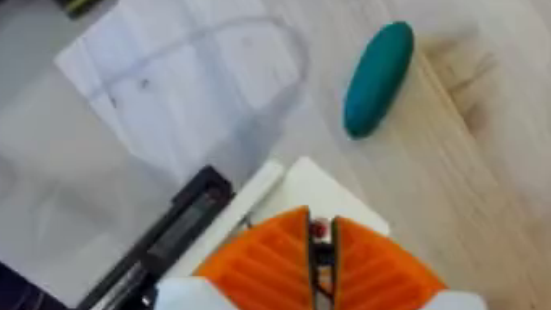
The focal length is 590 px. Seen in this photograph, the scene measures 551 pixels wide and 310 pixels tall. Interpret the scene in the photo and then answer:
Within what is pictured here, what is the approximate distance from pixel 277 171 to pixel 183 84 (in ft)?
0.739

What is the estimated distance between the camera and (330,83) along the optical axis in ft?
1.466

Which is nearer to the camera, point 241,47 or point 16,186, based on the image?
point 16,186

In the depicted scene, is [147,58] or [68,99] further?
[147,58]

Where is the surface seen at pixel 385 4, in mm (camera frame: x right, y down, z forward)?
(85, -116, 457)

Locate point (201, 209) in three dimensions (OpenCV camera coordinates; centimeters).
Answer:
(-3.0, 2.2, 24.5)

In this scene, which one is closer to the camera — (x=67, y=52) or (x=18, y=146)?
(x=18, y=146)

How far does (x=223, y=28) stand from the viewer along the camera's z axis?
464 millimetres

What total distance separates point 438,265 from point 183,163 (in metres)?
0.200

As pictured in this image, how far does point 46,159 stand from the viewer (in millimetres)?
187

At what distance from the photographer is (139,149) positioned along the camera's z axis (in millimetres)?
449

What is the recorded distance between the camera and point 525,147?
42.2 cm

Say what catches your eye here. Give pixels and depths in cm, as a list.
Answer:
- green vegetable [377, 76]: 41.4 cm

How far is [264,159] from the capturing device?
0.439m

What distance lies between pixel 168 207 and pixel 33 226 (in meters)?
0.061

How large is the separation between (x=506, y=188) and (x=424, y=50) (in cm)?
12.0

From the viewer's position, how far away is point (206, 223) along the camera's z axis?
243 mm

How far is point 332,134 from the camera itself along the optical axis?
0.438 metres
